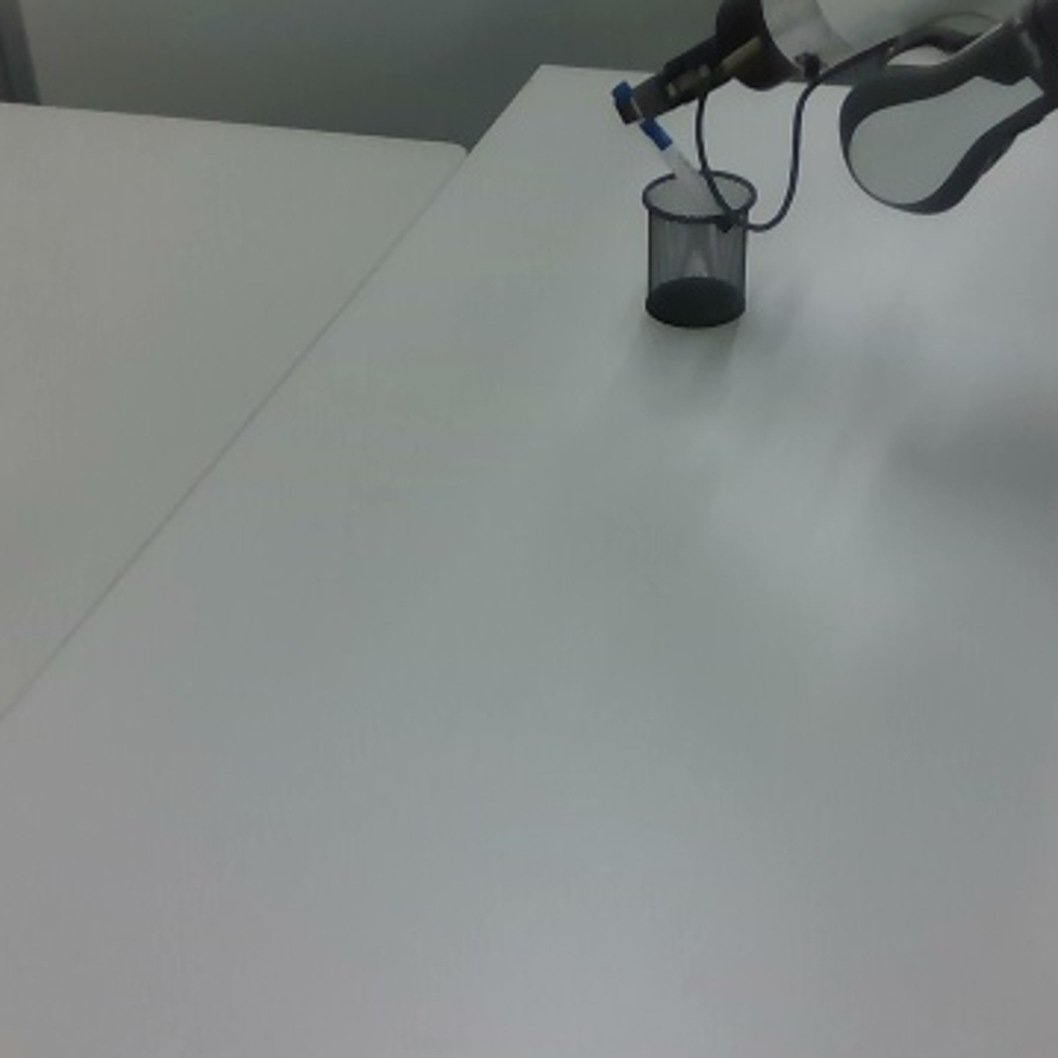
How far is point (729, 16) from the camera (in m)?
1.285
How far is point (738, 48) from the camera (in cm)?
128.3
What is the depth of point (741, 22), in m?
1.274
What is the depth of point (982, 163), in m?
1.130
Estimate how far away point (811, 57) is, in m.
1.247
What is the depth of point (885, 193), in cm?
116.9
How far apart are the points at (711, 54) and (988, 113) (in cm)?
26.0
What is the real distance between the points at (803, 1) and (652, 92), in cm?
14.6
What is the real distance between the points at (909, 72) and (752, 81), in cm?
18.0
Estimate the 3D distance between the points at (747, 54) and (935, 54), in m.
0.169
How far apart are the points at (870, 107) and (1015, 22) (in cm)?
10.6
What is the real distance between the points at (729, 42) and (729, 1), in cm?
3.2
